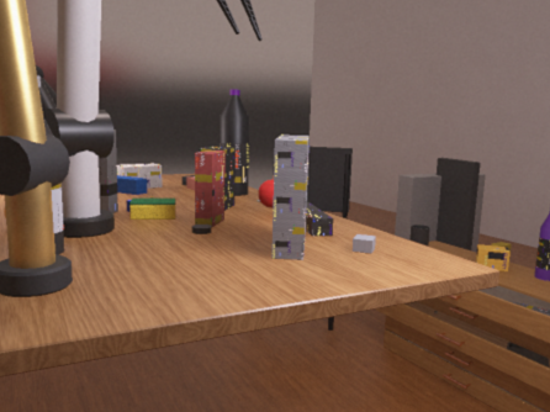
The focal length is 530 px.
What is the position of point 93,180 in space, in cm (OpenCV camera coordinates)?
(-36.5, -5.0, 107.6)

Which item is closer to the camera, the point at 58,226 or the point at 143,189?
the point at 58,226

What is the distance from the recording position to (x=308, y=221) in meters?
1.135

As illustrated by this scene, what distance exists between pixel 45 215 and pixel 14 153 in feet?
0.311

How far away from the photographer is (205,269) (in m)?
0.868

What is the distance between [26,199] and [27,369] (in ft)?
0.791

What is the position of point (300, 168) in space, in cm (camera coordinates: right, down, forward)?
(4.3, -6.4, 90.8)

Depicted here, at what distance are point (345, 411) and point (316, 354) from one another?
448 mm

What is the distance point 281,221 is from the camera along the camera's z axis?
927 mm

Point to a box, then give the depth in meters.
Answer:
[209,188], 1.156 meters

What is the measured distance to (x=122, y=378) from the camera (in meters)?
2.066

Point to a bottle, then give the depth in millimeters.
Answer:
(237, 138), 1574 millimeters

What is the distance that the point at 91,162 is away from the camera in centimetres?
106.9

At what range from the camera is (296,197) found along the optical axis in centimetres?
91.7

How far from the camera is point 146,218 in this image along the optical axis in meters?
1.236

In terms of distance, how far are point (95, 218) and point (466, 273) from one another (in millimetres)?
705

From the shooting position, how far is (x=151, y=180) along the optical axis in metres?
1.709

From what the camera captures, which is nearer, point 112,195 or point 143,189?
point 112,195
